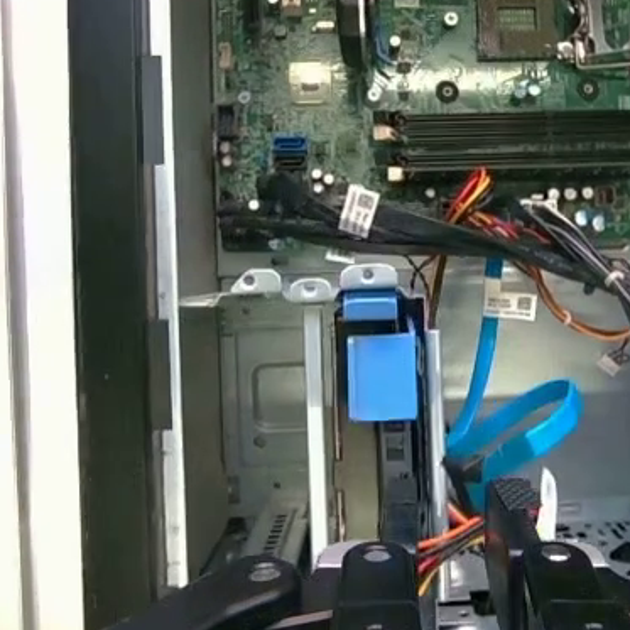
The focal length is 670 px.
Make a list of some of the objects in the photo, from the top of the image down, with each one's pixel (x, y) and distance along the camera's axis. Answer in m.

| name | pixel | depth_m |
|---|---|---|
| black cable bundle | [291, 210] | 0.293 |
| silver metal bracket | [255, 282] | 0.203 |
| silver metal bracket | [279, 531] | 0.316 |

